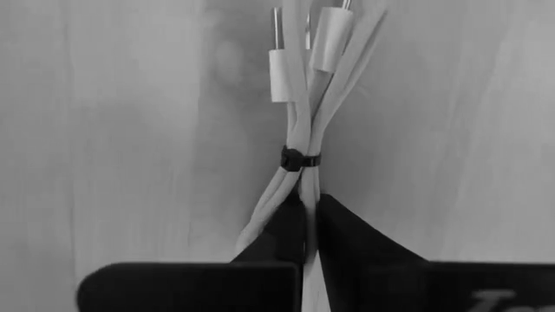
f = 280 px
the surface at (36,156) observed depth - 10.8 cm.
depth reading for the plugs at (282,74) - 9.1 cm.
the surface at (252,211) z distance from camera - 10.9 cm.
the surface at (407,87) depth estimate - 10.2 cm.
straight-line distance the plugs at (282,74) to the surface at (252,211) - 5.3 cm.
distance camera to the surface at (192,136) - 10.6 cm.
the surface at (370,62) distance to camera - 10.1 cm.
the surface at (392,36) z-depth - 10.0 cm.
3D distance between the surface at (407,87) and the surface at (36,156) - 14.3 cm.
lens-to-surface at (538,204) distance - 10.7 cm.
